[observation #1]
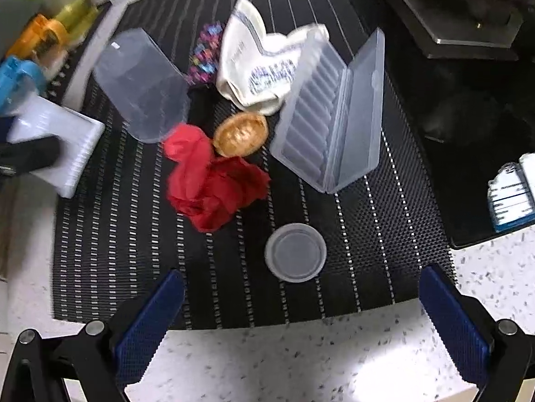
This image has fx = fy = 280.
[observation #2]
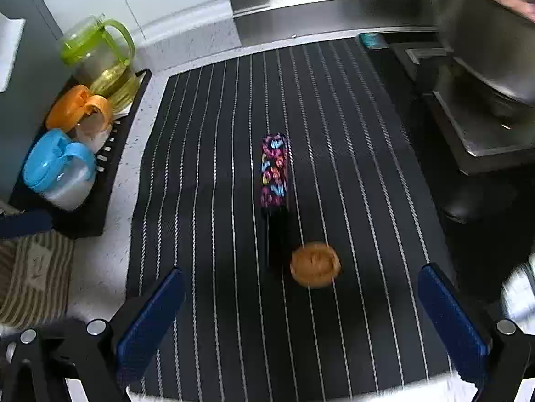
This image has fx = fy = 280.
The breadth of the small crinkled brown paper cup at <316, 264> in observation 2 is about 38 millimetres.
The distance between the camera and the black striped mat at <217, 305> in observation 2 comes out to 219 millimetres.
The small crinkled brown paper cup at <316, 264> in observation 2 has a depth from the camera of 212 millimetres.
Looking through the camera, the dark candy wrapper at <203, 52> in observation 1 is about 198 millimetres away.
